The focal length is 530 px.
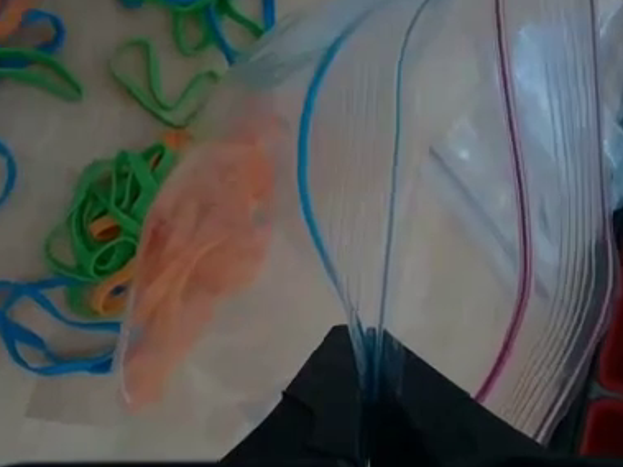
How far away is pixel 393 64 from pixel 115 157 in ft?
0.598

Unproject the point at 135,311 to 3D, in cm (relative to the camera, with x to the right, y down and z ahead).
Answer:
(-8.6, 3.8, 25.7)

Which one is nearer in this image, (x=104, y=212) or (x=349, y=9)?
(x=104, y=212)

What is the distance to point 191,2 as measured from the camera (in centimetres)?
26.6

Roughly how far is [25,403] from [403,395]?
23.0cm

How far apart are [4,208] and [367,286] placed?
20.4 cm

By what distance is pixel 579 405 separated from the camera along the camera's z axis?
0.430m

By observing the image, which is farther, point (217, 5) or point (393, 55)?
point (393, 55)

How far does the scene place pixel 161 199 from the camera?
0.255m

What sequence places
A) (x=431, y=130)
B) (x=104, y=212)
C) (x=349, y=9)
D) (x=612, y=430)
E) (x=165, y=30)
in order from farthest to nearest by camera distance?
(x=612, y=430) → (x=431, y=130) → (x=349, y=9) → (x=165, y=30) → (x=104, y=212)

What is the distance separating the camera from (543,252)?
426mm

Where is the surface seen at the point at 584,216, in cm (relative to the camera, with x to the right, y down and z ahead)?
(22.6, -1.4, 44.4)

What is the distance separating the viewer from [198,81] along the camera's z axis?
0.280m

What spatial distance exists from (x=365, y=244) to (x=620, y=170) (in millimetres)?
262

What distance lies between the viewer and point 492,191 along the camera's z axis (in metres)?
0.395

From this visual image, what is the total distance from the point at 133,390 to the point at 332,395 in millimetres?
221

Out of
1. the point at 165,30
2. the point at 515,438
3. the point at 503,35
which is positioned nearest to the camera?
the point at 515,438

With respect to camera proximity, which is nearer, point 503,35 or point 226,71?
point 226,71

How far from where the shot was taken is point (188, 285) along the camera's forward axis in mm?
265

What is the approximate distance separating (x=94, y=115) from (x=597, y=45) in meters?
0.401

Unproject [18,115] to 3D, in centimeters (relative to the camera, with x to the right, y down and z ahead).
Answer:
(-13.2, -5.3, 23.8)

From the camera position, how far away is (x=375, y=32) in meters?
0.332

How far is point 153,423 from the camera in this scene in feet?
0.882
